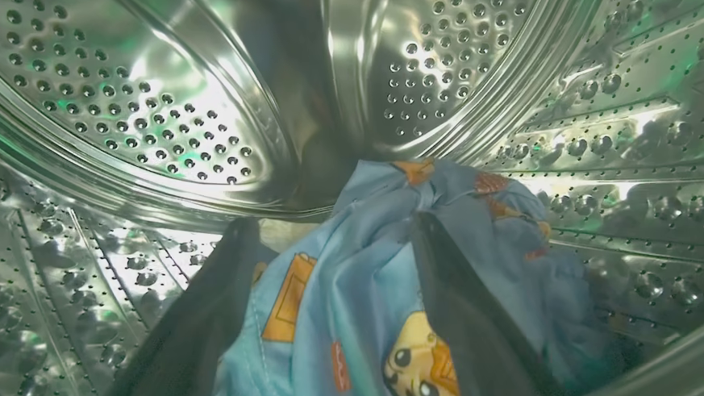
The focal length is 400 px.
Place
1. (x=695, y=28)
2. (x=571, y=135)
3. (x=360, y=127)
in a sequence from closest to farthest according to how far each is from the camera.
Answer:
(x=695, y=28) → (x=571, y=135) → (x=360, y=127)

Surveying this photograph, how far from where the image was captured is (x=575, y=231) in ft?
0.85

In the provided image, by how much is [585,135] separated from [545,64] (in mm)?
69

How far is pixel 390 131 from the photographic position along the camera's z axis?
1.163 ft

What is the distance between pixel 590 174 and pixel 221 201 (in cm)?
28.1

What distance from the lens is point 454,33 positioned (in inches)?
11.92

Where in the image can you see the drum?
(72,83)

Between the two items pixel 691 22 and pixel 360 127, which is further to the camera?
pixel 360 127

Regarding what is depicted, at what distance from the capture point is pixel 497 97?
32.4 cm

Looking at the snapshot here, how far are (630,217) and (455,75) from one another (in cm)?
16.4

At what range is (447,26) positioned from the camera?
11.86 inches

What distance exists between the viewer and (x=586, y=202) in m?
0.26

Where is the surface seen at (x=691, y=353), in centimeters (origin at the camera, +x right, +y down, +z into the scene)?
(10.0, 4.6, 12.0)

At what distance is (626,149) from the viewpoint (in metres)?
0.24

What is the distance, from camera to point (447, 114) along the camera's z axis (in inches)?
13.36

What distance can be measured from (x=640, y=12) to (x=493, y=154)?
0.14 metres

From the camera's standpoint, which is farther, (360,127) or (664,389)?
(360,127)

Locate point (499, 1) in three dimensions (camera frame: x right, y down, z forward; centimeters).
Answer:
(11.4, -15.2, 29.0)
